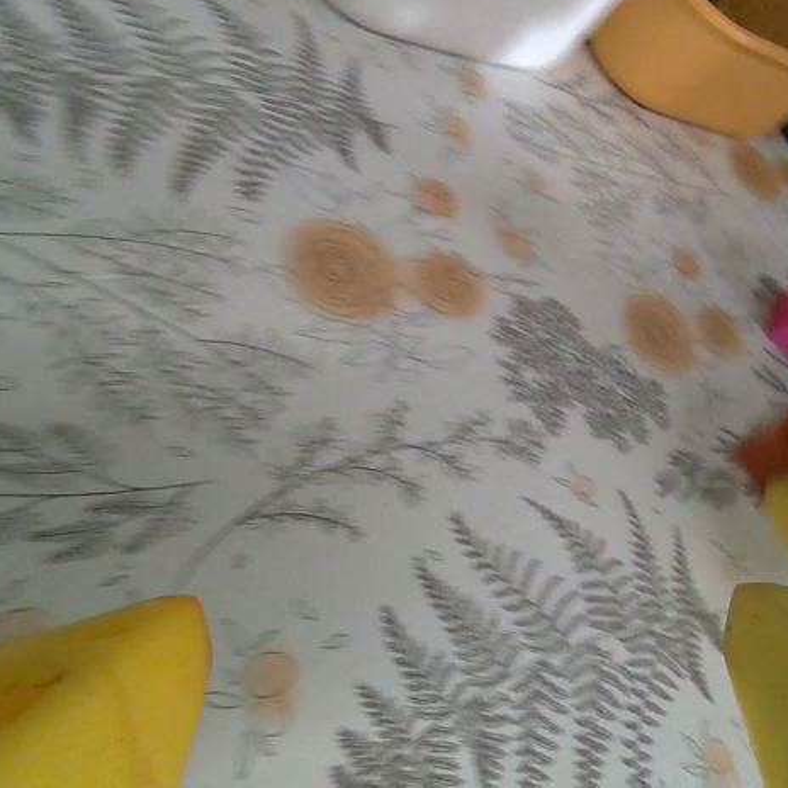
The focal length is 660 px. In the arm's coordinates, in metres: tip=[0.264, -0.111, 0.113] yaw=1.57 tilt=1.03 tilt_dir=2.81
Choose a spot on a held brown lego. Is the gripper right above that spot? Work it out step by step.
Held brown lego: pixel (782, 450)
Where the gripper would land: (287, 677)
Offset right in the image ≈ 0.157 m
Offset up in the image ≈ 0.074 m
Image right, in the arm's axes = (cos(yaw), sin(yaw)) = (cos(1.57), sin(1.57)) = (0.001, 1.000)
Image up, in the arm's axes = (-sin(yaw), cos(yaw)) = (-1.000, 0.001)
Move = offset right × image right + offset up × image up = 0.157 × (0.001, 1.000) + 0.074 × (-1.000, 0.001) = (-0.074, 0.157) m
Goal = tip + move = (0.264, -0.111) + (-0.074, 0.157) = (0.190, 0.046) m
Length of the move = √((-0.074)² + 0.157²) = 0.174 m
Lined up (within 0.02 m)? 0.174 ≥ 0.02, so no
